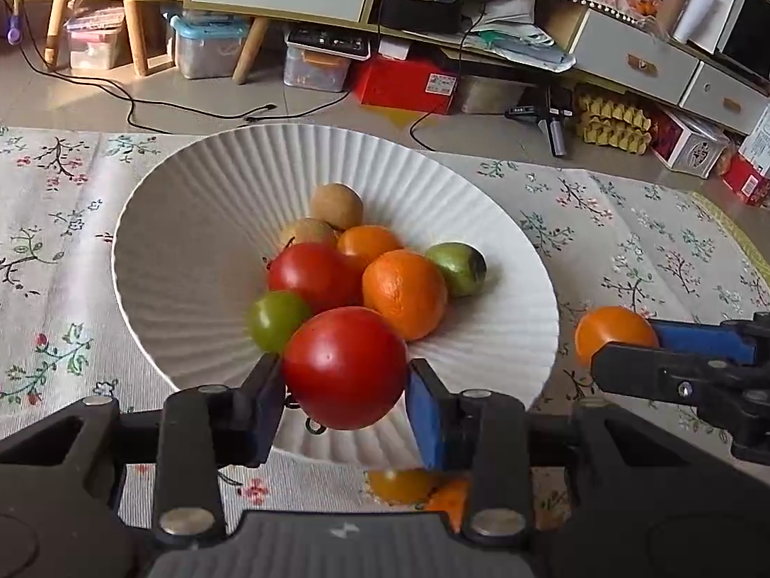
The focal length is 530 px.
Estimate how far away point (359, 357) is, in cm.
13.5
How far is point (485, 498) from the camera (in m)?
0.065
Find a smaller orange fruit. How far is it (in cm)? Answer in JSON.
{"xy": [369, 242], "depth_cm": 26.0}
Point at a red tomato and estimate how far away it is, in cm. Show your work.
Position in the image: (344, 368)
Opposite edges: (303, 323), (390, 410)
Size in pixels = sqrt((390 - 303)^2 + (410 - 323)^2) = 123 px
Actual size: about 3.4 cm
Depth = focal length * actual size / size in pixels = 530 * 3.4 / 123 = 14.7 cm
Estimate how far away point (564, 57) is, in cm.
114.3
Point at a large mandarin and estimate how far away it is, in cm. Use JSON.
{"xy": [404, 294], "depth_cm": 22.5}
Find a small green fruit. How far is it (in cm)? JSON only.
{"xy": [277, 320], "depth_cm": 20.8}
